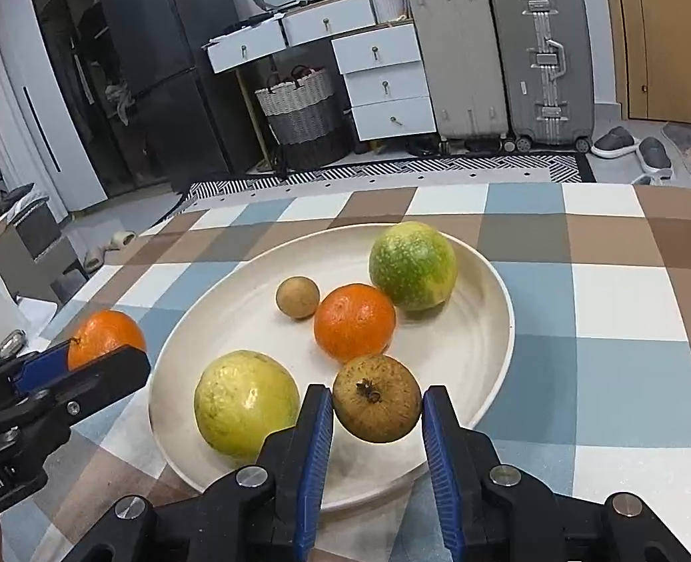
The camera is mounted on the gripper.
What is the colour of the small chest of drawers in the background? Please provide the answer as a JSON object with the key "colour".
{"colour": "white"}
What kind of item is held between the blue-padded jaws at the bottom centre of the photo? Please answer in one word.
Fruit
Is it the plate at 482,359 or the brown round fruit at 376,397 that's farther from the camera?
Farther: the plate
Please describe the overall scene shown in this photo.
A robotic gripper is positioned over a table covered with a checked cloth, on which a round, pale plate holds several pieces of fruit. Another gripper is visible on the left beside an orange fruit. The background shows a room with a set of drawers, a woven basket, suitcases and a pair of shoes on the floor.
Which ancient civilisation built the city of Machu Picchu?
The Inca civilisation
